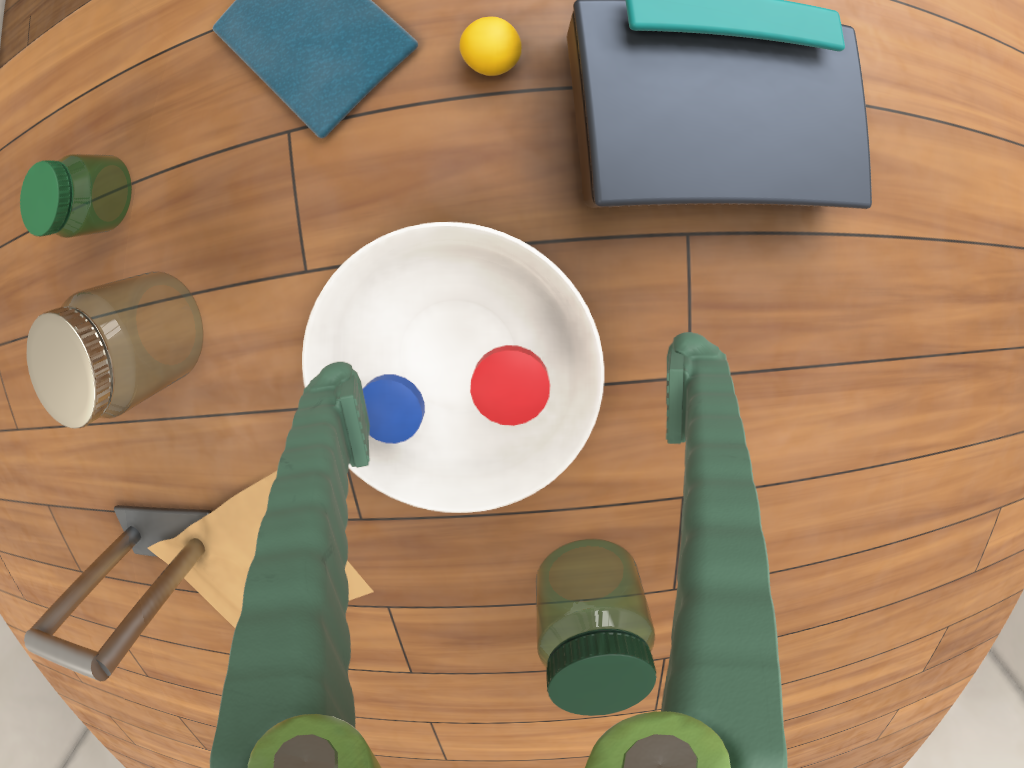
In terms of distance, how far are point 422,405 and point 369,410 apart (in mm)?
31

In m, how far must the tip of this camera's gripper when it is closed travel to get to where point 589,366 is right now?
0.073

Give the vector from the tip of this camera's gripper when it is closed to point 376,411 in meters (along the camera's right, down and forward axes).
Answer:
(-0.078, 0.014, 0.045)

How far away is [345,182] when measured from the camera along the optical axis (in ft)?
0.986

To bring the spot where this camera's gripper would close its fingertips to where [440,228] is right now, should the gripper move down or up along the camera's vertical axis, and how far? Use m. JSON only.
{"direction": "up", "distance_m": 0.084}

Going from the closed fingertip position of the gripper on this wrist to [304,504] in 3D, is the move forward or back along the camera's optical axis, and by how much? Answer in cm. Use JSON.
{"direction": "back", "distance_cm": 11.2}

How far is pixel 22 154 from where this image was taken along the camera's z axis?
27.9 centimetres

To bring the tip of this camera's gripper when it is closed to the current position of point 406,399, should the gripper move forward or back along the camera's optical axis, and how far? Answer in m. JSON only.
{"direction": "forward", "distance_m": 0.043}

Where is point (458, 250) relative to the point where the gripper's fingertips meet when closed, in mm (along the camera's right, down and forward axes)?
(-33, -81, 59)

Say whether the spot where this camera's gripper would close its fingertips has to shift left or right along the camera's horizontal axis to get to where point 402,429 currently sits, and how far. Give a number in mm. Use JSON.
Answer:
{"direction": "left", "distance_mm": 64}

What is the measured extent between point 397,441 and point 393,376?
38 millimetres

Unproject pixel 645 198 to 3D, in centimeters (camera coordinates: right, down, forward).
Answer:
(7.1, -9.8, 24.7)

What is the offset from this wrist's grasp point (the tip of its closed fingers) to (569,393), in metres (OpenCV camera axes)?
(0.035, 0.005, 0.083)

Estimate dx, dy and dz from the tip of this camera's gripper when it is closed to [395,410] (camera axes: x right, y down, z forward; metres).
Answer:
(-0.067, 0.014, 0.044)

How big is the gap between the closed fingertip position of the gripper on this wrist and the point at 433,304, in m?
0.113

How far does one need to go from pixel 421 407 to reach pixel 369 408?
3.0 cm

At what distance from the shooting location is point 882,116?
0.267 m

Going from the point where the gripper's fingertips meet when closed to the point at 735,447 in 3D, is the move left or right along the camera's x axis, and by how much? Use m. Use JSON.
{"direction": "right", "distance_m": 0.060}

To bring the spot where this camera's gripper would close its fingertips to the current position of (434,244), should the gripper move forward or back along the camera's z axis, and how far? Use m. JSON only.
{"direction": "forward", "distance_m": 0.050}

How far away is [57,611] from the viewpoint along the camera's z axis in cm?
27.0
